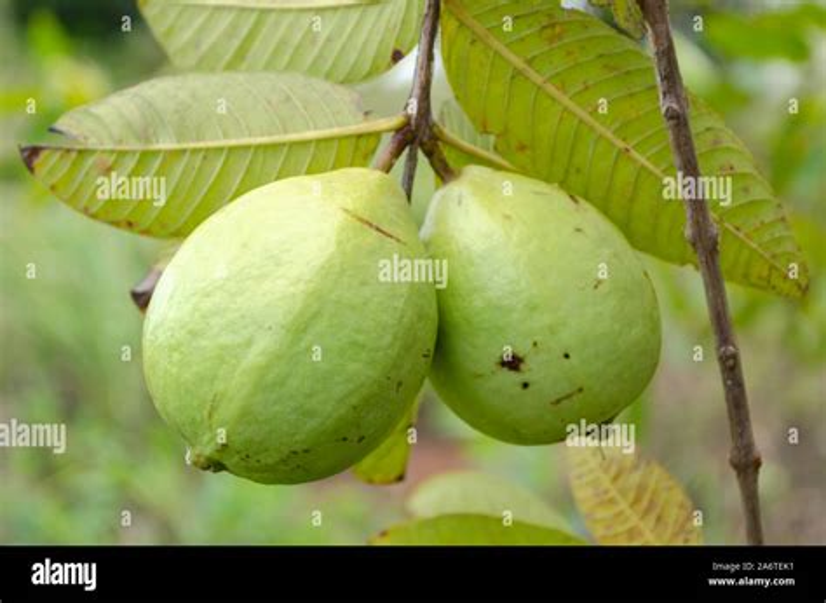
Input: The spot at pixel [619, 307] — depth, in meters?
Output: 0.459 m.
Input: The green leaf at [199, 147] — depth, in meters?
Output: 0.495 m.
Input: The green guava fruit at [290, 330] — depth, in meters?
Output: 0.430 m.
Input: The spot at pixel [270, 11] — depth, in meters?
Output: 0.529 m.
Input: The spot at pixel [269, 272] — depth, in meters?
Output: 0.435 m.
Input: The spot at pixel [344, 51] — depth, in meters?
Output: 0.518 m.
